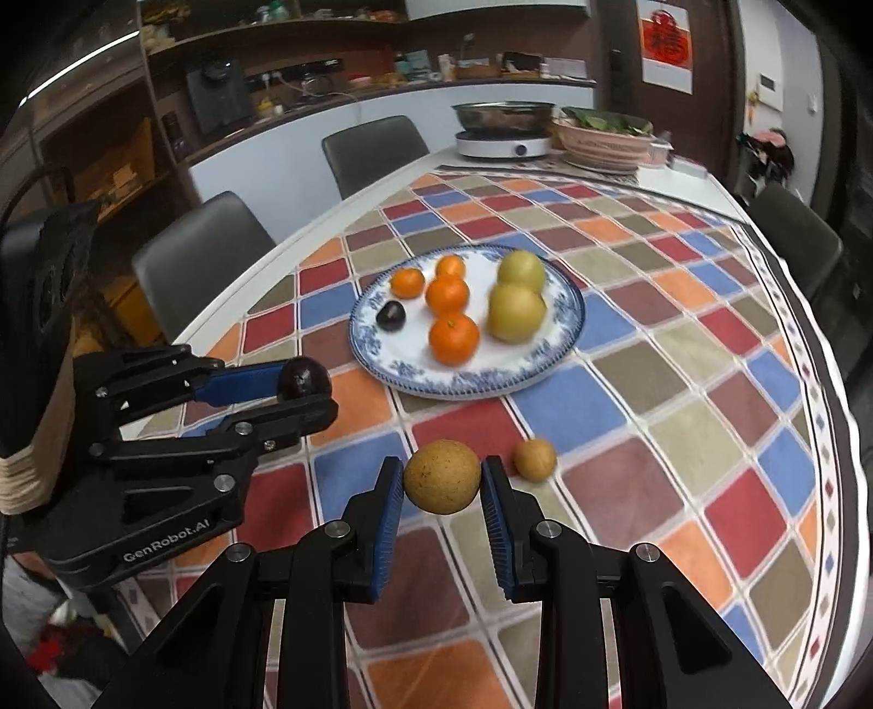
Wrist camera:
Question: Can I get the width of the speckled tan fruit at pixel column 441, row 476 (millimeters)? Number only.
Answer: 25

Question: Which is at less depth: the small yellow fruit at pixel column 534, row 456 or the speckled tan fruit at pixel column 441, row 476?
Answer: speckled tan fruit

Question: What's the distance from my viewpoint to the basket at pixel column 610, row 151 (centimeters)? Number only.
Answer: 52.2

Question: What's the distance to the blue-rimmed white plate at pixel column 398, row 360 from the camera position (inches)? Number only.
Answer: 10.7

